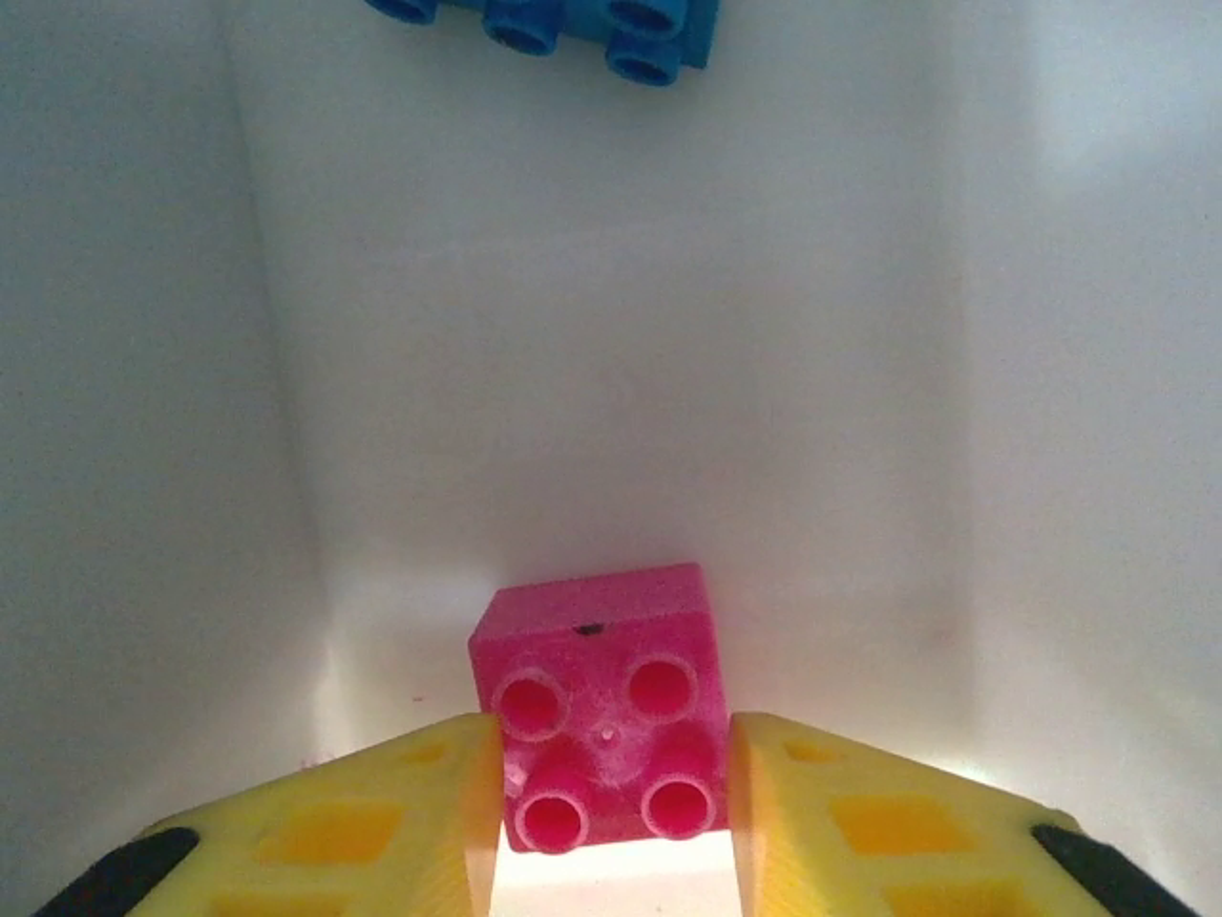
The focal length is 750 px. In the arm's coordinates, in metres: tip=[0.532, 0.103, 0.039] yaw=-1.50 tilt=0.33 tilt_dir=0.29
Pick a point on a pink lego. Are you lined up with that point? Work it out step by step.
Pink lego: at (604, 698)
Where the gripper would land: (617, 742)
Offset right in the picture: about -0.002 m
Offset up in the picture: about 0.006 m
Picture right, in the arm's axes = (cos(yaw), sin(yaw)) = (cos(-1.50), sin(-1.50)) = (0.071, -0.997)
Picture up, in the arm's axes = (-sin(yaw), cos(yaw)) = (0.997, 0.071)
Move = offset right * picture right + offset up * picture up = -0.002 * (0.071, -0.997) + 0.006 * (0.997, 0.071) = (0.006, 0.002) m
New position = tip + move = (0.532, 0.103) + (0.006, 0.002) = (0.538, 0.105) m
Length of the move = sqrt(0.006^2 + 0.002^2) = 0.006 m
Lined up (within 0.02 m)? 0.006 < 0.02, so yes
